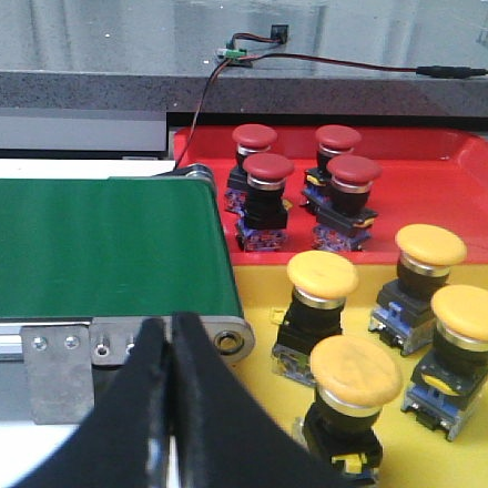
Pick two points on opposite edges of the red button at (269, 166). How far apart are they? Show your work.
True size: about 3.7 cm
Opposite edges: (243, 166), (293, 166)
Size in pixels = 293 - 243 = 50 px
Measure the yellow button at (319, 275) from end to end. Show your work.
True size: about 3.6 cm
Opposite edges: (288, 275), (356, 275)
Size in pixels = 356 - 288 = 68 px
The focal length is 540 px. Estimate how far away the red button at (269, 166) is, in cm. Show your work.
Distance = focal length * true size / size in pixels = 540 * 3.7 / 50 = 40.0 cm
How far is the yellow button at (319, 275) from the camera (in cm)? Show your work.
Distance = focal length * true size / size in pixels = 540 * 3.6 / 68 = 28.6 cm
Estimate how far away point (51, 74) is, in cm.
53.5
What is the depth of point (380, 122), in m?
0.583
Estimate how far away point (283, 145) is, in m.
0.589
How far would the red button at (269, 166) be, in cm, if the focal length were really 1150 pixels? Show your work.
Distance = focal length * true size / size in pixels = 1150 * 3.7 / 50 = 85.1 cm
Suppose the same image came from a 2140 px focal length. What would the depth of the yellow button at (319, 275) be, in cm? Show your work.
Distance = focal length * true size / size in pixels = 2140 * 3.6 / 68 = 113.3 cm
